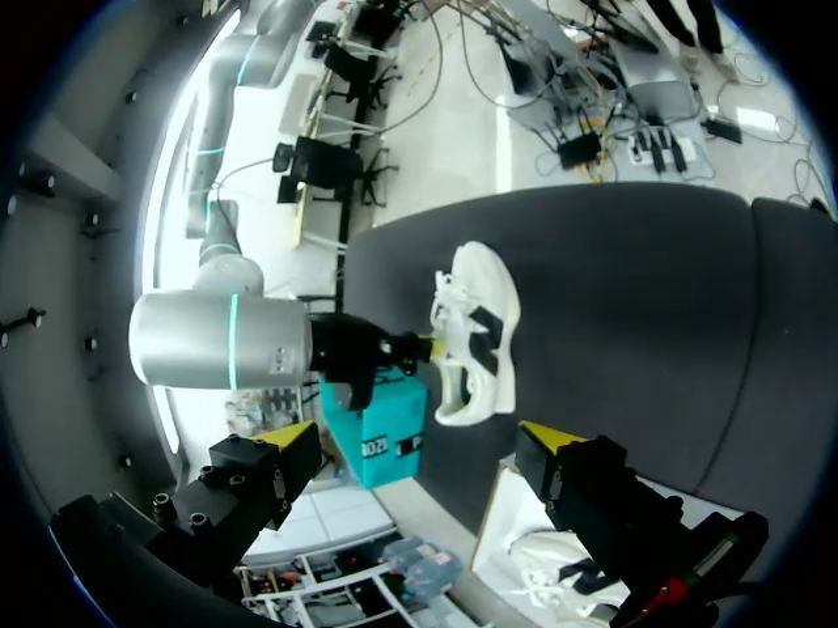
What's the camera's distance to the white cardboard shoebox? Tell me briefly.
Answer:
The z-distance from the camera to the white cardboard shoebox is 38.1 cm.
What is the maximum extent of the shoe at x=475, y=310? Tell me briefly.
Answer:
Physically, the shoe at x=475, y=310 is about 28.5 cm in length.
